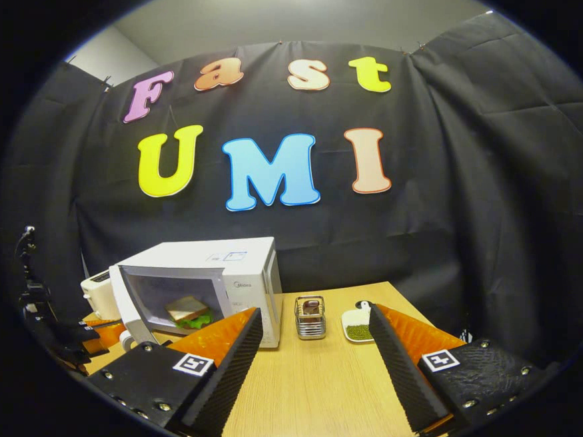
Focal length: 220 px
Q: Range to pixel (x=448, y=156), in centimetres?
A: about 68.9 centimetres
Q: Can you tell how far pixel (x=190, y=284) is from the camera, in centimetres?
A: about 55.3 centimetres
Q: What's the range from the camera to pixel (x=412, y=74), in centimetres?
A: about 74.2 centimetres
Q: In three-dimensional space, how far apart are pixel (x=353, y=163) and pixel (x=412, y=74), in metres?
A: about 0.725 metres
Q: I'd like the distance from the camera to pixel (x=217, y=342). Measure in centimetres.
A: about 9.3 centimetres
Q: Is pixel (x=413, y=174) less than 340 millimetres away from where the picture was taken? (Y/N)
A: N
